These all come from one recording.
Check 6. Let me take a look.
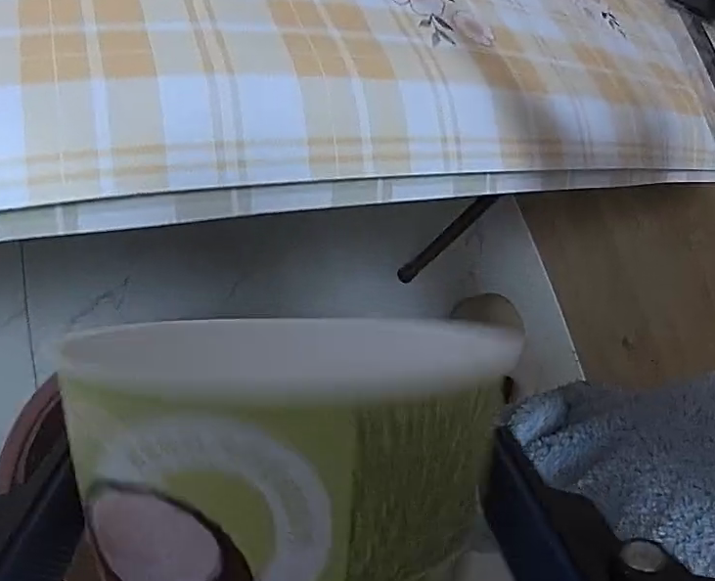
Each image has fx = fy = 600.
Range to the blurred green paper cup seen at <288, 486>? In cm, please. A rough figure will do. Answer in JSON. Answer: {"answer_cm": 7}
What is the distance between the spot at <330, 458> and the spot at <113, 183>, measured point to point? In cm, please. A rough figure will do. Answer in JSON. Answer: {"answer_cm": 15}
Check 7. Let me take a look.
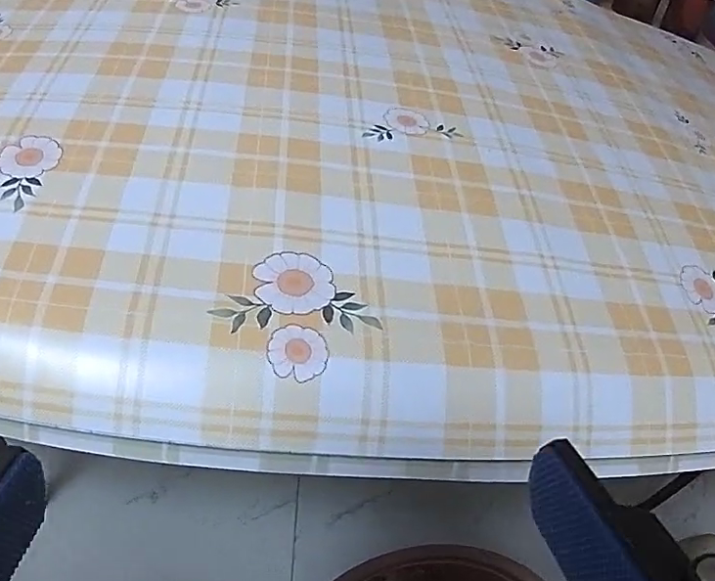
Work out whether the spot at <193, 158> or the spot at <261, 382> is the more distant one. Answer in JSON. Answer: {"answer": "spot at <193, 158>"}
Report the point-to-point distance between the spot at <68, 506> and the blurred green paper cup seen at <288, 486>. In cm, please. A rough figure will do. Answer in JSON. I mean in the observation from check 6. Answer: {"answer_cm": 4}
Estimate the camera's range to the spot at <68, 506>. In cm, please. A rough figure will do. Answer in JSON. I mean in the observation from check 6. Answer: {"answer_cm": 9}
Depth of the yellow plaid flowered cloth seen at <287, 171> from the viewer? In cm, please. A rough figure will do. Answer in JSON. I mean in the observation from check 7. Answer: {"answer_cm": 33}
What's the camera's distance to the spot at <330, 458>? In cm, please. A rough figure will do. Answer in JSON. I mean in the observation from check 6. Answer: {"answer_cm": 7}
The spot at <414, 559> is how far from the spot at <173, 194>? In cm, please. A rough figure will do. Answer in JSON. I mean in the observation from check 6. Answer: {"answer_cm": 16}
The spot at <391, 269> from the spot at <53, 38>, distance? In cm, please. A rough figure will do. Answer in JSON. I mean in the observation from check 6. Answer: {"answer_cm": 68}
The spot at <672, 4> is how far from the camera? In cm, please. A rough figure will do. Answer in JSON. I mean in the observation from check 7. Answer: {"answer_cm": 73}
